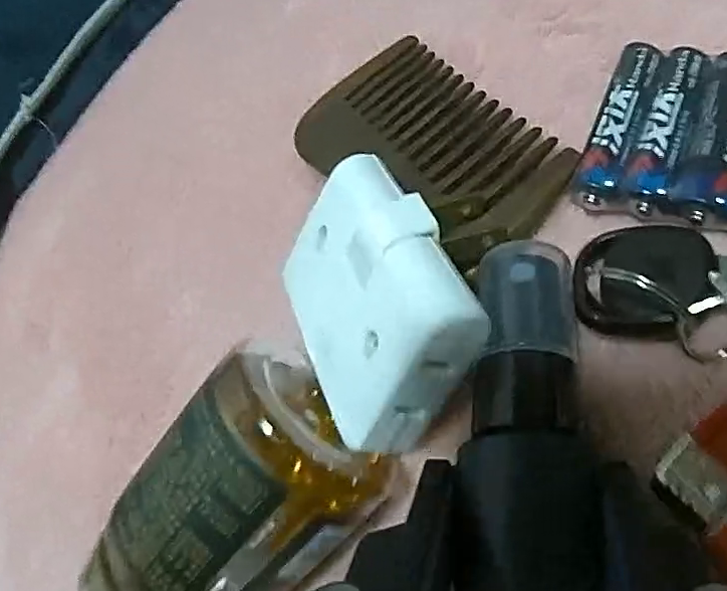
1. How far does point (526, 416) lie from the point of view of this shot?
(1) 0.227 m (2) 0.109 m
(2)
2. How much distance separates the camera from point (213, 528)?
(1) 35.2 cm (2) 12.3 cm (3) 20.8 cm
(2)
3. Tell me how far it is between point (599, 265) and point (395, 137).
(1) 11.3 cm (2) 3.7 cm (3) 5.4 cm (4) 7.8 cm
(4)
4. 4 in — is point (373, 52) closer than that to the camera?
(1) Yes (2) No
(2)
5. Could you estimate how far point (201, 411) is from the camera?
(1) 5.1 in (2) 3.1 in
(1)
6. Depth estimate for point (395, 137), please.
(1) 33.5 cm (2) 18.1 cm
(2)
